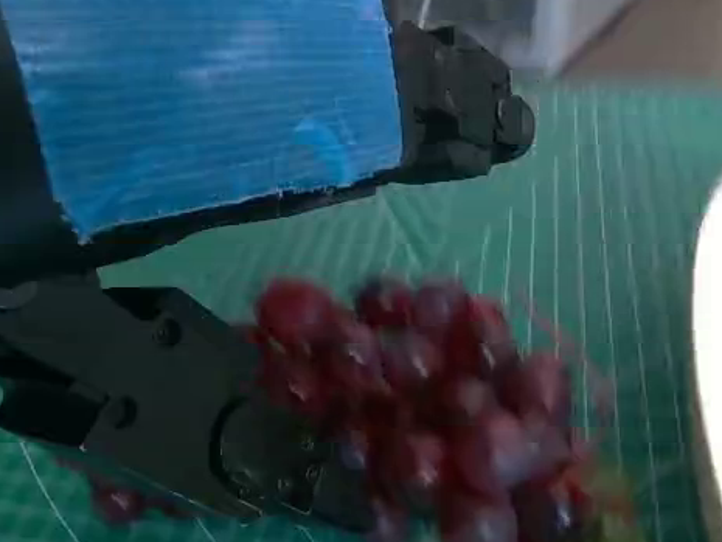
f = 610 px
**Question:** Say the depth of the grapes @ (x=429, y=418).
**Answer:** Its depth is about 14.7 cm.

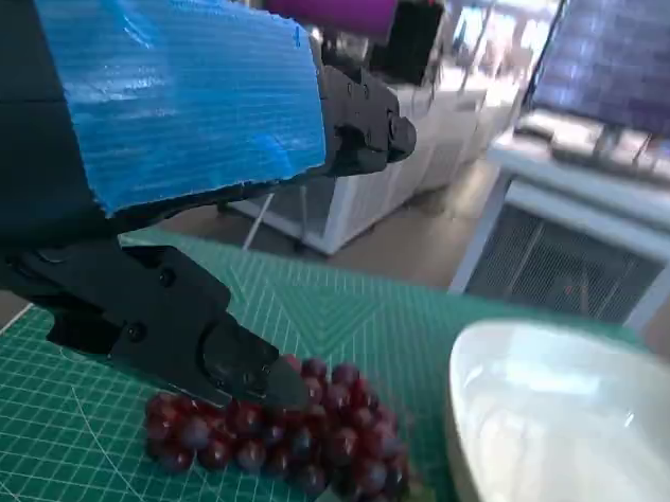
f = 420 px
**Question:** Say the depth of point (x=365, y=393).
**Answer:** Its depth is about 24.6 cm.

